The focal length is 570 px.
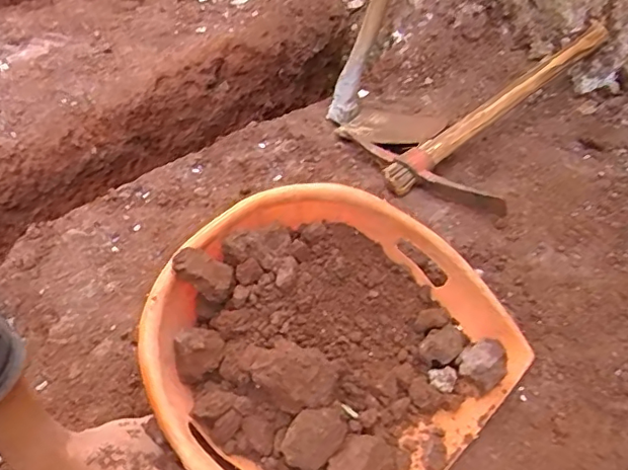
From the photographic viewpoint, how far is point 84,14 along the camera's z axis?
185.3 cm

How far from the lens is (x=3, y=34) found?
5.420 ft

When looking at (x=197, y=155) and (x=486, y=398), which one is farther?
(x=197, y=155)

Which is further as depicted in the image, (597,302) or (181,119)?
(181,119)

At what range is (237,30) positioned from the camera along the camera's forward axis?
162.8cm

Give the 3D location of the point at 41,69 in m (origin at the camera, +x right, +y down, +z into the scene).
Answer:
(-0.709, -0.430, 1.470)

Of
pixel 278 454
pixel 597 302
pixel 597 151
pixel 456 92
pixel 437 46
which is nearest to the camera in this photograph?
pixel 278 454

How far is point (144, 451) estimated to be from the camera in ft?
2.172

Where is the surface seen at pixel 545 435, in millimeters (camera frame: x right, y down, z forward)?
(281, 243, 686)

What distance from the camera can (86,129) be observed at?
135.1 centimetres

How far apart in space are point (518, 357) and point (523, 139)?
655 millimetres

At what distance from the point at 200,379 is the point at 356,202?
1.013 feet

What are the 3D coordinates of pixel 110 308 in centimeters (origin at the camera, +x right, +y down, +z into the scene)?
(-32.5, 11.8, 90.5)

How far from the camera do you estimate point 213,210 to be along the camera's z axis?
1093mm

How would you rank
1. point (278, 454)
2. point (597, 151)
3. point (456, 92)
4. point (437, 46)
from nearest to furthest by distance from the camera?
point (278, 454) → point (597, 151) → point (456, 92) → point (437, 46)

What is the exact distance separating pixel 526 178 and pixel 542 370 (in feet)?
1.591

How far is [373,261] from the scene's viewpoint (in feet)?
2.593

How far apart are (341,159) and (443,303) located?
1.660 ft

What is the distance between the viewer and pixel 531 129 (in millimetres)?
1247

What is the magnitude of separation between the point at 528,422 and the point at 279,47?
4.265ft

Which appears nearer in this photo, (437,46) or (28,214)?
(28,214)

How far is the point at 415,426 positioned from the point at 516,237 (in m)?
0.427

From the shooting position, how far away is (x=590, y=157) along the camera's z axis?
1.163 metres
